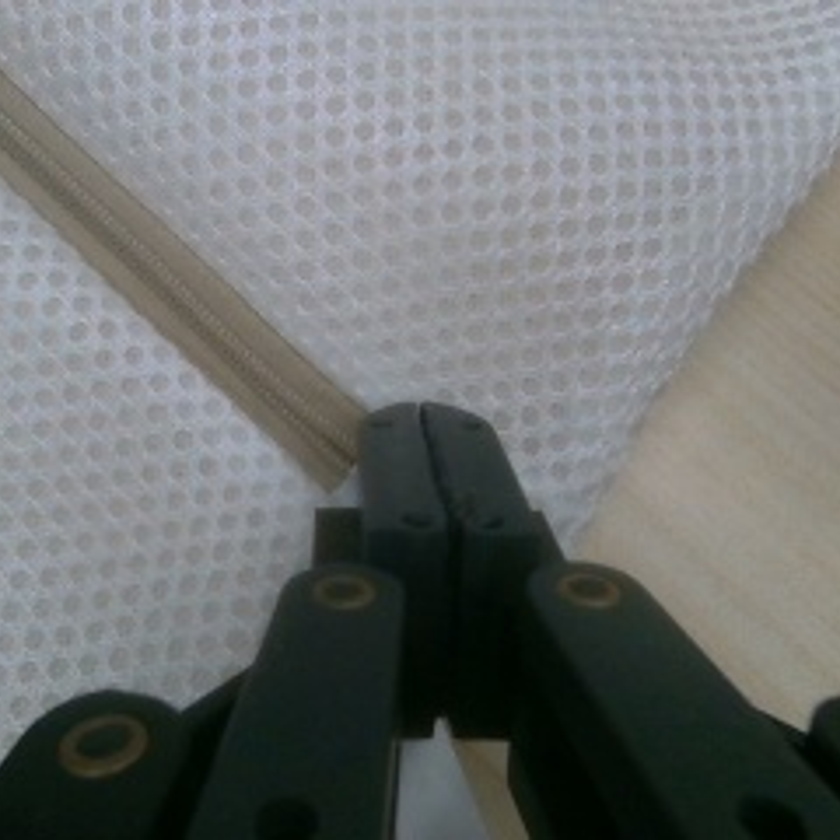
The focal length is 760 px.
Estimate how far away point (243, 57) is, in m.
0.11
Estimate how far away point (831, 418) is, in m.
0.11
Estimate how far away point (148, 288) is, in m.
0.10
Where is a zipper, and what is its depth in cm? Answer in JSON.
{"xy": [117, 225], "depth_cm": 10.7}
